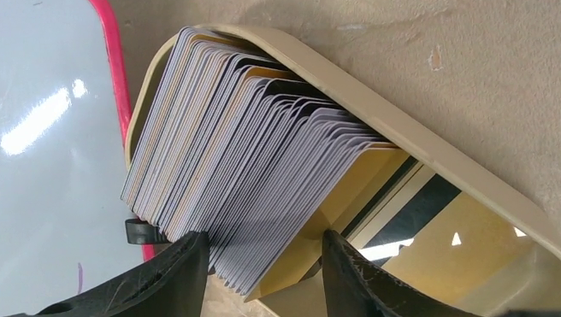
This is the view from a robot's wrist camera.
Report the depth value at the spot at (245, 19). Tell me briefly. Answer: Along the camera's viewing axis, the spot at (245, 19) is 17.2 cm out.
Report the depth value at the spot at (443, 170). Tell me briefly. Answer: Along the camera's viewing axis, the spot at (443, 170) is 11.3 cm out.
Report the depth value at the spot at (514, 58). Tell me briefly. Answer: Along the camera's viewing axis, the spot at (514, 58) is 13.6 cm out.
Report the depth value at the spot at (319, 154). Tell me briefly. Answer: Along the camera's viewing axis, the spot at (319, 154) is 11.7 cm out.
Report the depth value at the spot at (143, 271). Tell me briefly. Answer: Along the camera's viewing axis, the spot at (143, 271) is 9.5 cm out.
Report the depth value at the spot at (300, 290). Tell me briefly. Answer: Along the camera's viewing axis, the spot at (300, 290) is 17.2 cm out.
